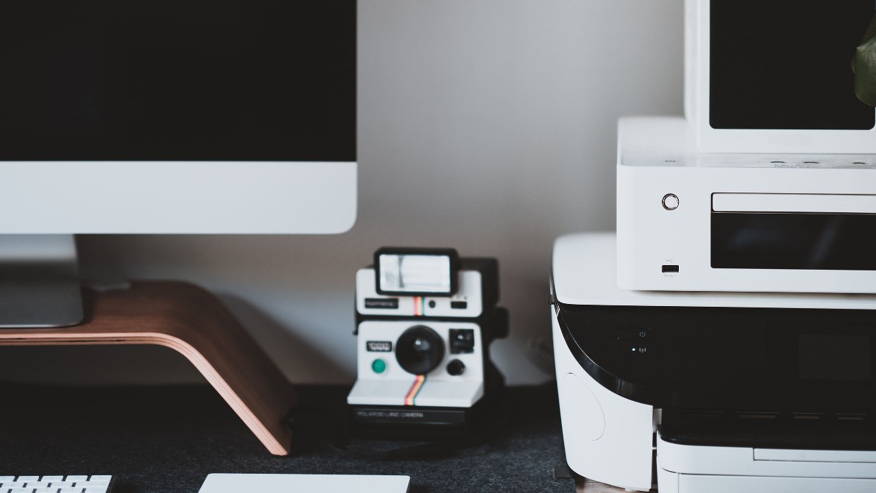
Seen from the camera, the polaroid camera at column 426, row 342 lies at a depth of 91.4 centimetres.
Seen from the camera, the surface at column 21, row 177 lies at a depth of 87.8 centimetres.
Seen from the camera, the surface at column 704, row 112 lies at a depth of 83.6 centimetres.
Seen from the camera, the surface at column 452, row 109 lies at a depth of 104.9 centimetres.
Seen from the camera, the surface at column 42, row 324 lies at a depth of 88.0 centimetres.
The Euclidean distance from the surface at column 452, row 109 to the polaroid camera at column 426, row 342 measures 24.1 centimetres.
